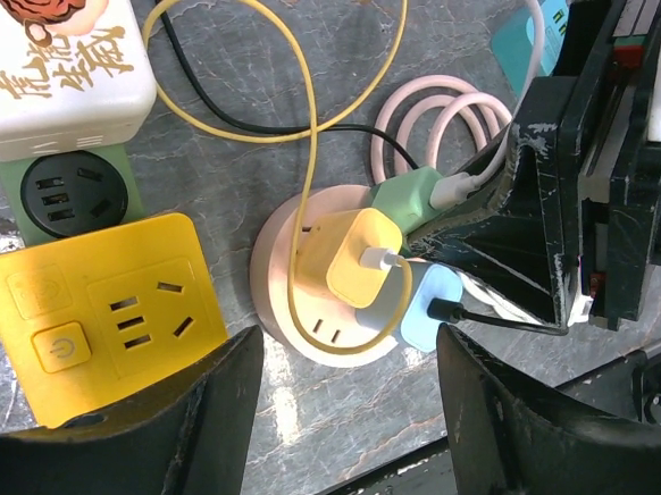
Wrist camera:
- Sweeping across the image from its left edge, which of the yellow plug seen at column 331, row 271 or the pale blue plug seen at column 434, row 280 would the gripper draw level with first?
= the yellow plug
- If the image were rotated 90 degrees counterclockwise, would the yellow plug seen at column 331, row 271 be above or below the pale blue plug seen at column 434, row 280?
= below
